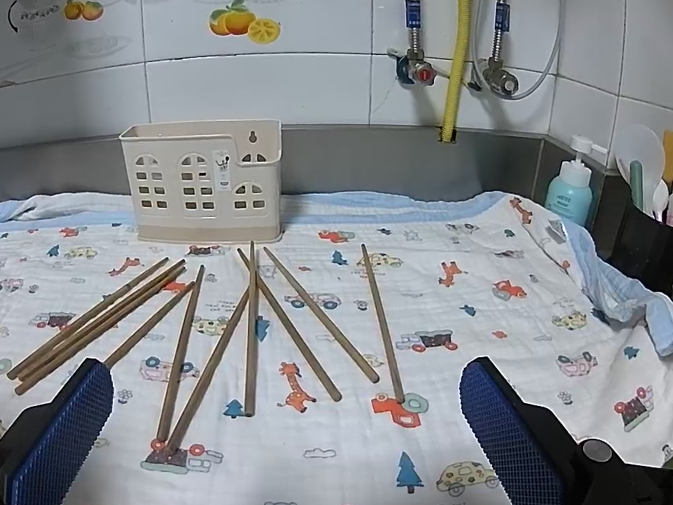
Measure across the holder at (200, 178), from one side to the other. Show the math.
True span ~ 15.5 cm
Opposite edges: (201, 122), (203, 242)
Span in pixels = sqrt((203 - 201)**2 + (242 - 122)**2) = 120 px
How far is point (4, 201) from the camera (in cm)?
63.6
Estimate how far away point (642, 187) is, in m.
0.40
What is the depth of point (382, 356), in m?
0.36
